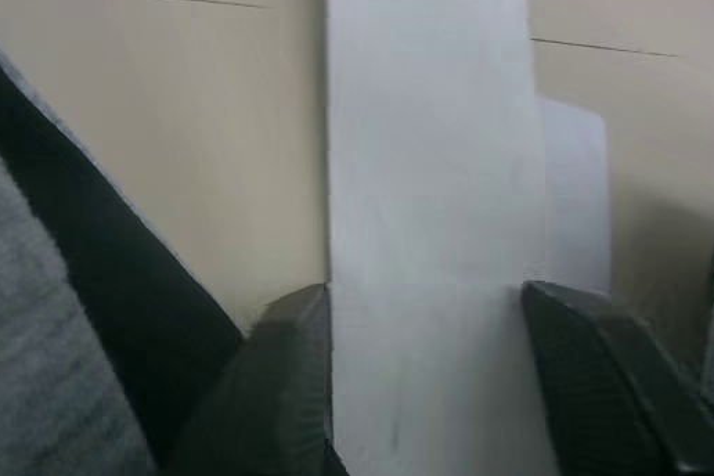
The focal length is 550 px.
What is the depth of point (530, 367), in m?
0.100
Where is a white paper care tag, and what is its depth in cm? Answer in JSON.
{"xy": [437, 147], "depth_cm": 10.8}
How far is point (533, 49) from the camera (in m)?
0.118
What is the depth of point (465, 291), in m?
0.100
